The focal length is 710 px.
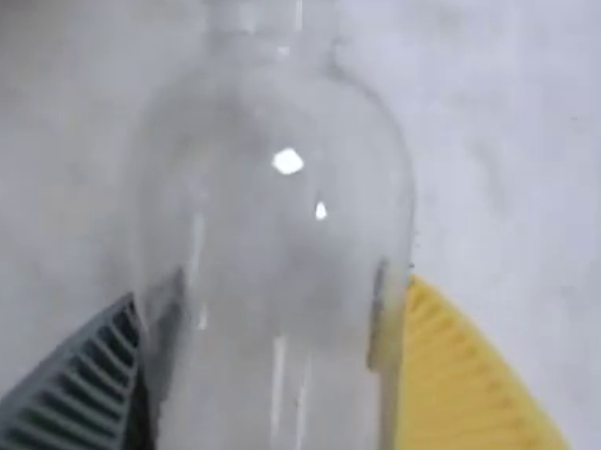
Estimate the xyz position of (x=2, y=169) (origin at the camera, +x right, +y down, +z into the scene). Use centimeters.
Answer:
(-5.3, -1.0, 12.2)

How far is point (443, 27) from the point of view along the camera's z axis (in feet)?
0.44

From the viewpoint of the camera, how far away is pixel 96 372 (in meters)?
0.12

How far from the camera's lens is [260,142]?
136 mm

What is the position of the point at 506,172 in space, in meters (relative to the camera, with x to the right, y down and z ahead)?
(0.039, -0.010, 0.137)

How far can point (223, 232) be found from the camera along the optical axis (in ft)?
0.45

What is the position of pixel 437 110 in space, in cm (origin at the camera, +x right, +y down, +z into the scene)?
(2.6, -2.2, 13.6)

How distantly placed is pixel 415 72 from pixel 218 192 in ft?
0.15

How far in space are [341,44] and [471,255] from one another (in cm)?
4.8

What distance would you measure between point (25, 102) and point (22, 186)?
15 millimetres

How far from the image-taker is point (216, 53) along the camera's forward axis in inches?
5.32

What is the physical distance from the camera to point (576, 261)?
0.14 m

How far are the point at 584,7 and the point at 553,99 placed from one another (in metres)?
0.02

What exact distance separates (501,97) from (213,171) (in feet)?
0.19

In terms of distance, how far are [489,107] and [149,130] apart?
6.5 centimetres

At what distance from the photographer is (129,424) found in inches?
4.42

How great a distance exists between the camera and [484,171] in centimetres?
13.7

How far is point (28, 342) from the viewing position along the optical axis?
0.410ft
